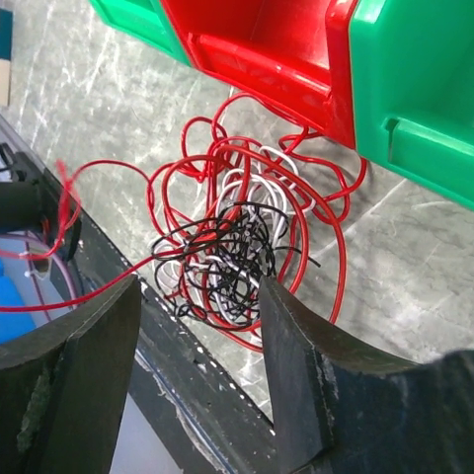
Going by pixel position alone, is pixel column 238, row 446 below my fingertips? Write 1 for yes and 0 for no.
1.

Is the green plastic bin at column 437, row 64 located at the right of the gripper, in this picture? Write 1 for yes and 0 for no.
1

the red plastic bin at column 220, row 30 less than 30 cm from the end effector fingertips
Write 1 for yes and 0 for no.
1

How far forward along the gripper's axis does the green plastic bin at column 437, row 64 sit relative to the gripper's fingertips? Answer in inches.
2.4 in ahead.

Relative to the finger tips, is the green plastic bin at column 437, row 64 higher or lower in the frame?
The green plastic bin at column 437, row 64 is higher in the frame.

